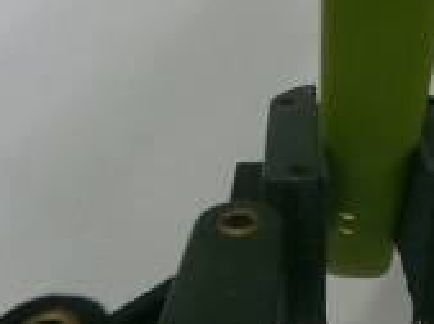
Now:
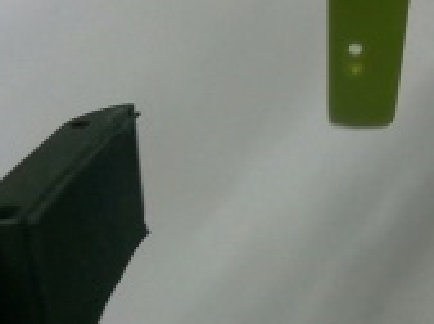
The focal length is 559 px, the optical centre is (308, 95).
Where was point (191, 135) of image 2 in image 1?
[196, 87]
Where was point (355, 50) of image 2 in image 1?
moved
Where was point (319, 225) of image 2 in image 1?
hidden
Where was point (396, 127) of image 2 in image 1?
hidden
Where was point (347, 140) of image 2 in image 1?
hidden
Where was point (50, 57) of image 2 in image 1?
[42, 17]
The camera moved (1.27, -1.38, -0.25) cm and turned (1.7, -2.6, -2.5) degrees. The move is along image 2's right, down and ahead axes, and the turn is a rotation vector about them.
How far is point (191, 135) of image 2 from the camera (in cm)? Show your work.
In image 1: (196, 87)
Lens distortion: small
Corrected for the turn = (196, 87) rotated by (-1.7, 2.6, 2.5) degrees = (222, 99)
Shift in y = 99 - 135 = -36 px
Pixels from centre = 99 - 95 = 4 px
Depth = (focal length * move down - pixels from centre * move ahead) / shift = (559 * (-1.38) - 4 * (-0.25)) / (-36) = (-771.42 - (-1)) / (-36) = -770.42 / (-36) = 21.4 cm
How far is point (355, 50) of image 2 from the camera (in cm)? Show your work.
In image 1: it moved, so can't triangulate
Depth by eye: about 10.8 cm
